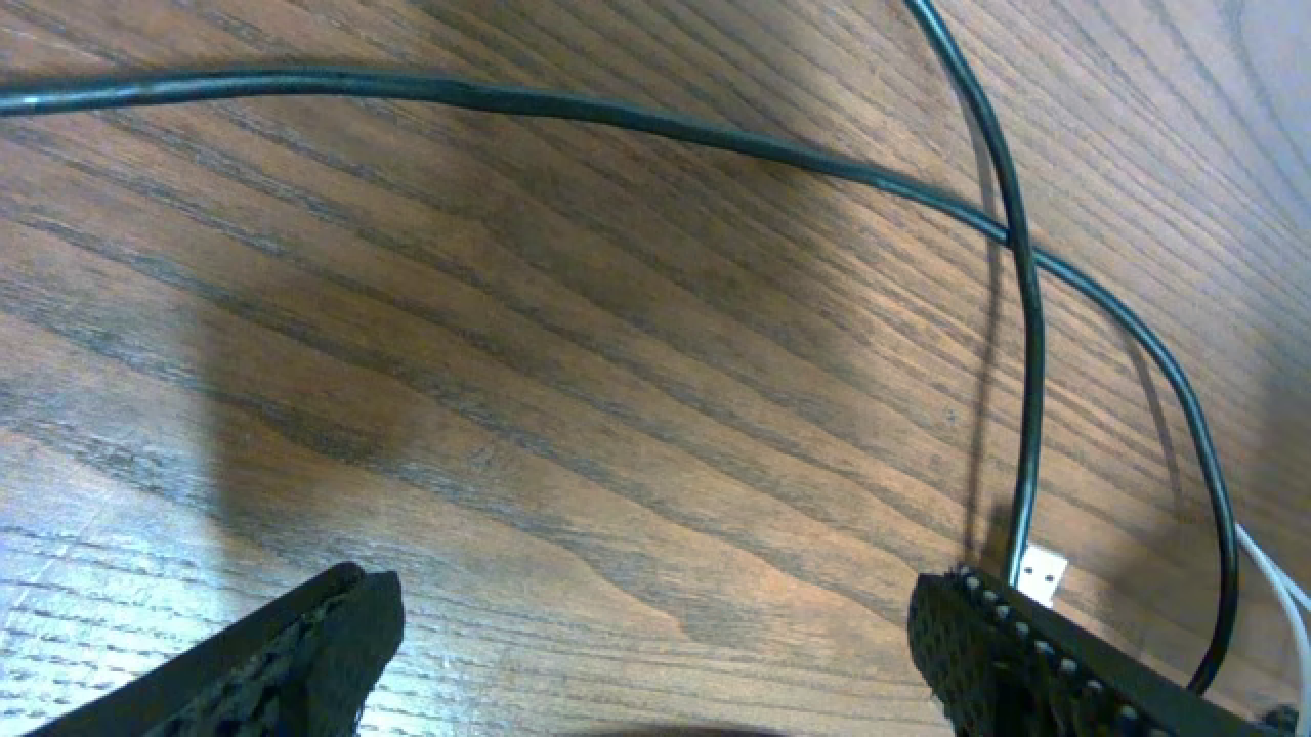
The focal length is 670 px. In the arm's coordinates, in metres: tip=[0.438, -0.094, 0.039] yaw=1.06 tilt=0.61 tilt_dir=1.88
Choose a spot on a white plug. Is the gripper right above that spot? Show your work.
White plug: pixel (1045, 566)
Where the gripper would land: (558, 527)
Offset right in the image ≈ 0.152 m
Offset up in the image ≈ -0.027 m
Image right, in the arm's axes = (cos(yaw), sin(yaw)) = (cos(1.06), sin(1.06)) = (0.489, 0.872)
Image up, in the arm's axes = (-sin(yaw), cos(yaw)) = (-0.872, 0.489)
Move = offset right × image right + offset up × image up = 0.152 × (0.489, 0.872) + (-0.027) × (-0.872, 0.489) = (0.098, 0.119) m
Goal = tip + move = (0.438, -0.094) + (0.098, 0.119) = (0.536, 0.025) m
Distance to move = √(0.098² + 0.119²) = 0.154 m
Lined up (within 0.02 m)? 0.154 ≥ 0.02, so no
